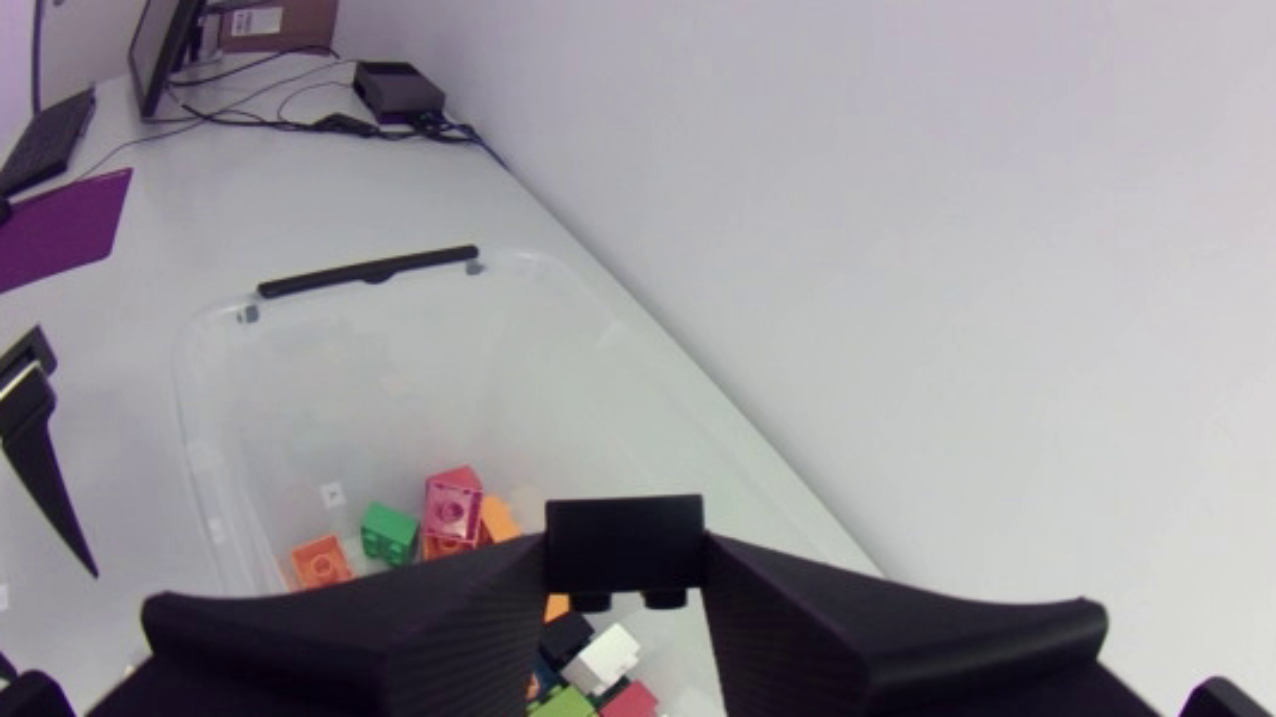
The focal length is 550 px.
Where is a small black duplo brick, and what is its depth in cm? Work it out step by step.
Position in the image: (624, 531)
Endpoints: (625, 497), (629, 590)
Size in the image = √((629 − 625)² + (590 − 497)²) = 93 px
Physical size ≈ 1.8 cm
Distance from the camera = focal length × physical size ÷ size in the image = 550 × 1.8 ÷ 93 = 10.6 cm
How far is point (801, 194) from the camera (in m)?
0.446
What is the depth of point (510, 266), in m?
0.255
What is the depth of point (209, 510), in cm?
11.9
